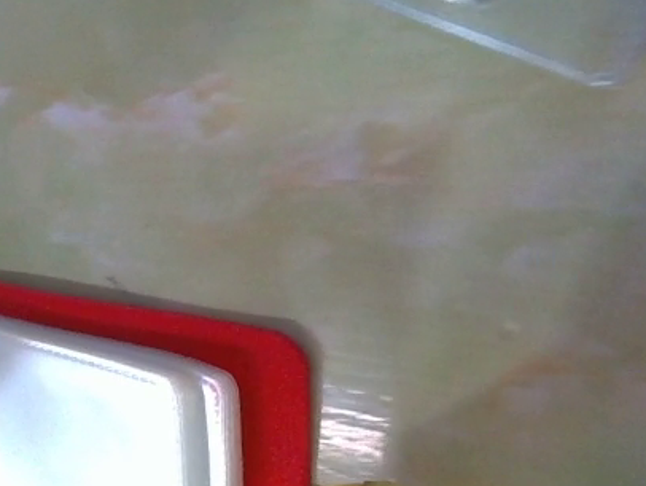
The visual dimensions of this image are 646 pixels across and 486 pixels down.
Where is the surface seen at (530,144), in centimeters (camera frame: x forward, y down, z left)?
(8.3, -1.3, -2.8)

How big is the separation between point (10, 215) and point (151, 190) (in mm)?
37

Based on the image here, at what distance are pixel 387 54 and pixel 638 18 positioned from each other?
3.3 cm

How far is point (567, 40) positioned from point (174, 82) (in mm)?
62

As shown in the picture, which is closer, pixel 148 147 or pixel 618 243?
pixel 618 243

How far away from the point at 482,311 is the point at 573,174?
0.02 m

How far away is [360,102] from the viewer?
3.63 inches

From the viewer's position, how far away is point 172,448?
10.9 centimetres

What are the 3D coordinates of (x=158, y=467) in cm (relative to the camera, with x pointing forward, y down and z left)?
(11.2, 4.1, 3.0)

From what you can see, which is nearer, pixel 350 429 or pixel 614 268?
pixel 614 268

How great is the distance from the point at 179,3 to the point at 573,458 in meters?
0.09

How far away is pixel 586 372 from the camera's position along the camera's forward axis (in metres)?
0.08

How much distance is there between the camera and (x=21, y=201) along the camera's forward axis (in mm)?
125

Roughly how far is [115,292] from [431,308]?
0.06 metres

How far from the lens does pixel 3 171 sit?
0.413 feet

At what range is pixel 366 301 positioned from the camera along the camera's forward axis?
0.10 metres

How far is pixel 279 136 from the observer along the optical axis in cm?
9.9

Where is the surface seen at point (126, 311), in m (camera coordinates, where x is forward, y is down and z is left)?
(0.116, 0.013, 0.036)

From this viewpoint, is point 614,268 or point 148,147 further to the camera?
point 148,147

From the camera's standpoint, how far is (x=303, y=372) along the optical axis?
0.336ft

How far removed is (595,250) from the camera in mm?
81
